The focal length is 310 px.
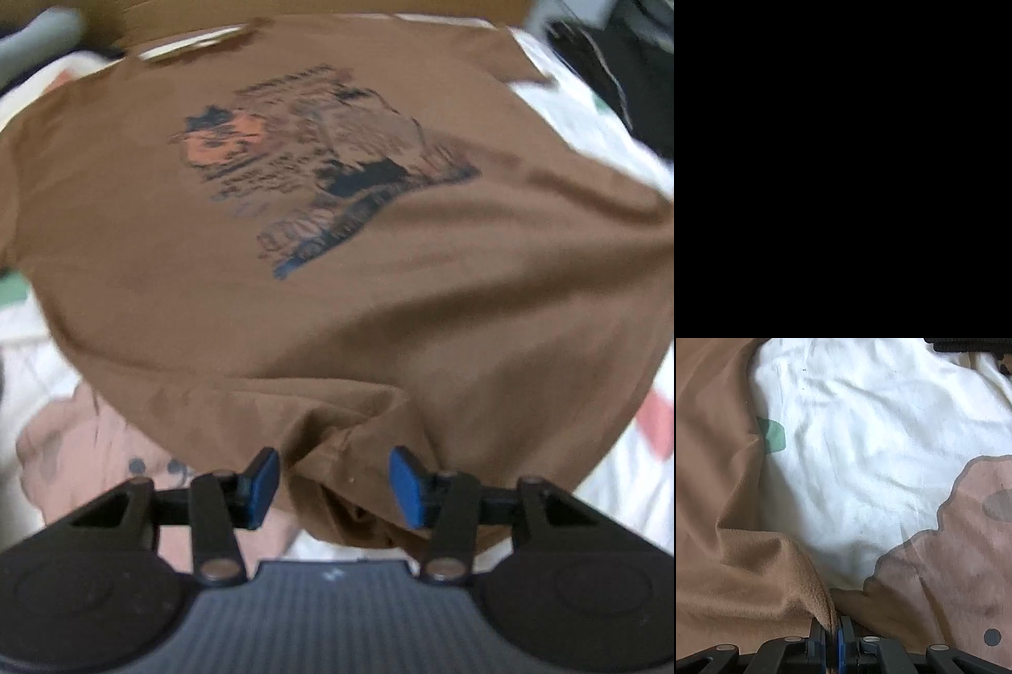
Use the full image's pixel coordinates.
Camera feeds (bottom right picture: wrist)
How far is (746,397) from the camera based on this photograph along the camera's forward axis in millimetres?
286

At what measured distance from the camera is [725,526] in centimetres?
21.0

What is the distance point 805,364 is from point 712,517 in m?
0.155

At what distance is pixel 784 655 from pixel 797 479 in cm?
16.6

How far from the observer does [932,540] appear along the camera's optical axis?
7.07 inches

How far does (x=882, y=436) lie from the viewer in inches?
8.23

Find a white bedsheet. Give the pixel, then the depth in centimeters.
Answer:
[878, 433], 21.2 centimeters

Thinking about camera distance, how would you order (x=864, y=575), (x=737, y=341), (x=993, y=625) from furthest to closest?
(x=737, y=341) > (x=864, y=575) > (x=993, y=625)

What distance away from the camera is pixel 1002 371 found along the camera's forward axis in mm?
176

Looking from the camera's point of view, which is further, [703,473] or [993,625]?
[703,473]

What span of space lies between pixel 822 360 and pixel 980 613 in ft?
0.755

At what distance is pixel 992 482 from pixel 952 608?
0.249ft

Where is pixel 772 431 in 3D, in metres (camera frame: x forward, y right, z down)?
(0.260, -0.059, -0.063)

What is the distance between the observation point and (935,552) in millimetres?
178

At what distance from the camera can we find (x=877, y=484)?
0.667 feet

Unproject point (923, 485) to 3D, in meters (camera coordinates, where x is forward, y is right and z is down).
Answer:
(0.189, 0.048, -0.013)

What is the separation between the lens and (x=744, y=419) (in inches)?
10.78

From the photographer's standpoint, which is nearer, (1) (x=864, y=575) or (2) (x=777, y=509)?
(1) (x=864, y=575)
